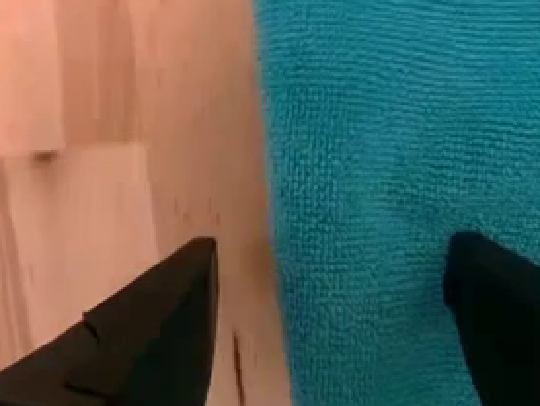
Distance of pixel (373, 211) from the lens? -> Roughly 0.105 m
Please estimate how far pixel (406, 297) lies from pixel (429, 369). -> Roughly 0.013 m
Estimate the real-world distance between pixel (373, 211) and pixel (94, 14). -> Roughly 0.060 m
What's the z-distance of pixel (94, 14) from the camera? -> Roughly 0.110 m
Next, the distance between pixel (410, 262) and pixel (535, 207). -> Roughly 0.022 m
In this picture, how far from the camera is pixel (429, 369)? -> Roughly 0.108 m
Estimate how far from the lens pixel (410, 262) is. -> Roughly 0.106 m
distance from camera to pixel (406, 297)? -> Roughly 0.107 m
